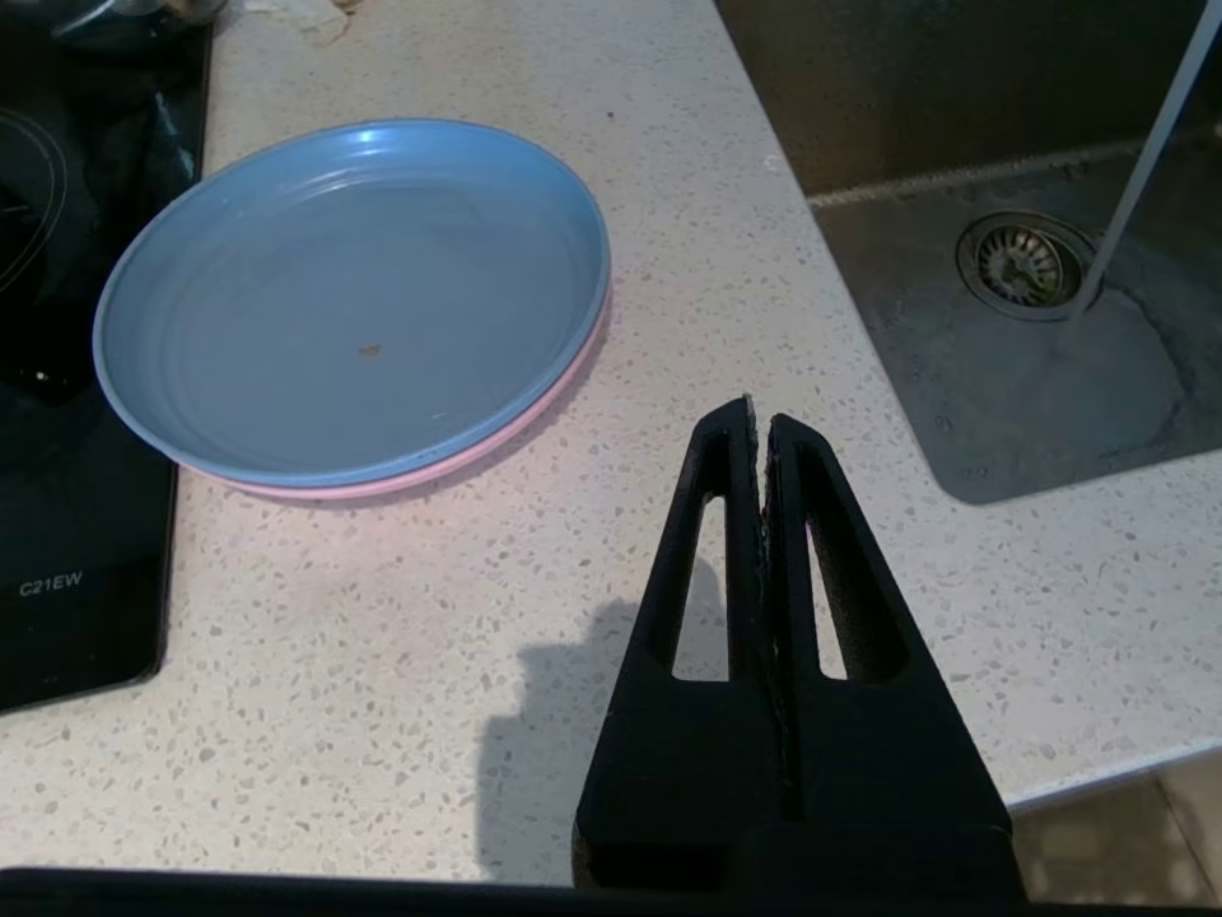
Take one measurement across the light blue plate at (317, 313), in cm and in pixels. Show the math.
True size ≈ 18.9 cm
Opposite edges: (97, 371), (606, 239)
Apparent size = √((606 − 97)² + (371 − 239)²) = 526 px
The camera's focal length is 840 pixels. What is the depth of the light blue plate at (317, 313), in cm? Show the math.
Depth = focal length × true size / apparent size = 840 × 18.9 / 526 = 30.2 cm
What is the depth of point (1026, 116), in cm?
66.2
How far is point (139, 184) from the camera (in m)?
0.382
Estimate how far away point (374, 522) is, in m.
0.300
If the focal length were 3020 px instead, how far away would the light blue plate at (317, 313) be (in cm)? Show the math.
Depth = focal length × true size / apparent size = 3020 × 18.9 / 526 = 108.5 cm
